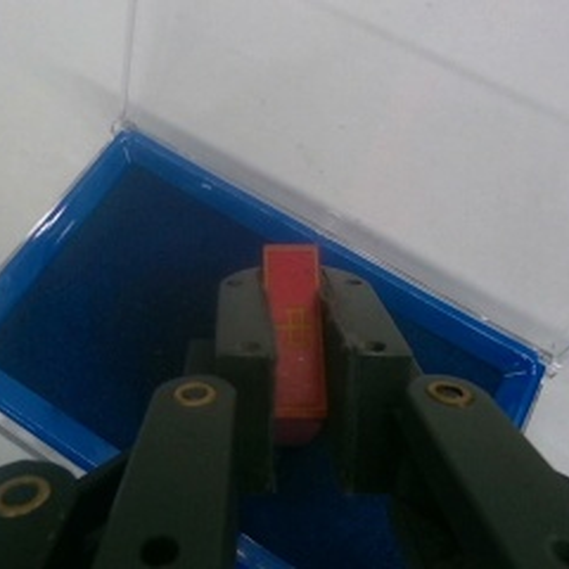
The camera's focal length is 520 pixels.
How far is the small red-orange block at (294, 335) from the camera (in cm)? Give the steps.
Actual size ~ 3.9 cm
Opposite edges: (291, 244), (299, 441)
Size in pixels = sqrt((299 - 291)**2 + (441 - 244)**2) = 197 px
Distance from the camera = focal length * actual size / size in pixels = 520 * 3.9 / 197 = 10.3 cm
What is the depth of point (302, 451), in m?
0.12
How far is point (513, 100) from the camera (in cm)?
18.3
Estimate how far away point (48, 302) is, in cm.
13.2
